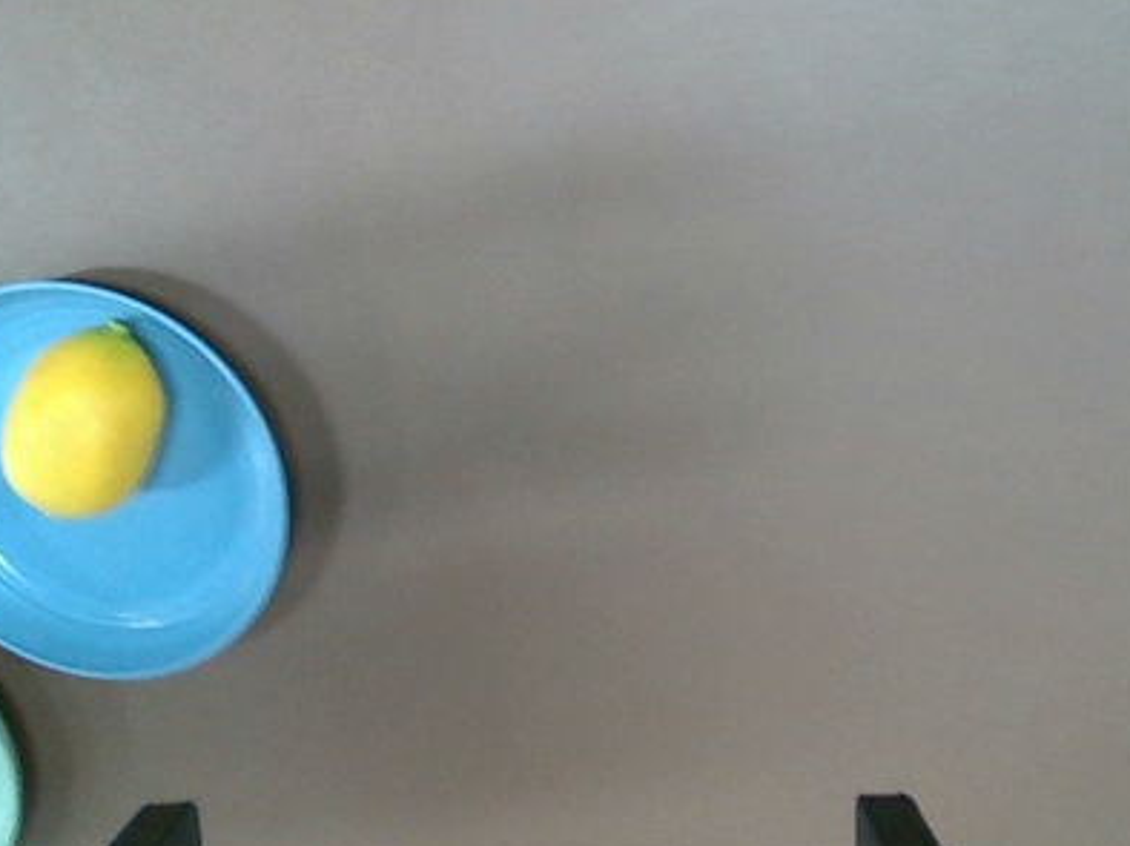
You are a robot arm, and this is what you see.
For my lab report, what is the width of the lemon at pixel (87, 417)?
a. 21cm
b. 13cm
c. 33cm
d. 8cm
d. 8cm
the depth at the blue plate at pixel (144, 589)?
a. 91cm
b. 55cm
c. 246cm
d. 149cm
b. 55cm
